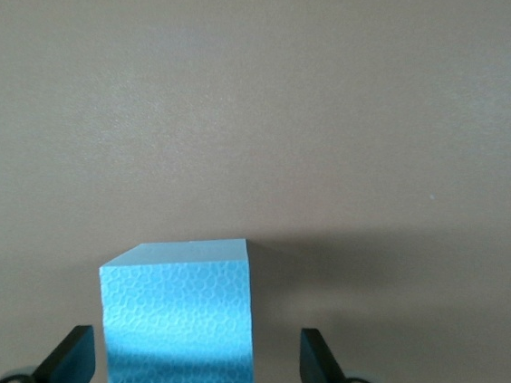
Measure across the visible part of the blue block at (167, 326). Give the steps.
Real size ≈ 5.7 cm
Edges: (103, 330), (252, 322)
Size in pixels = √((252 − 103)² + (330 − 322)²) = 149 px
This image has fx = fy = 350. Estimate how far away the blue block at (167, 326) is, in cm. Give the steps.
Distance = focal length × real size / size in pixels = 350 × 5.7 / 149 = 13.4 cm
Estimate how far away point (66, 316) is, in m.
0.200
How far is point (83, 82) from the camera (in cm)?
19.1
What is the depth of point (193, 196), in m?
0.192
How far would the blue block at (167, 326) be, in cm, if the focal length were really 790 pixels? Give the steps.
Distance = focal length × real size / size in pixels = 790 × 5.7 / 149 = 30.2 cm
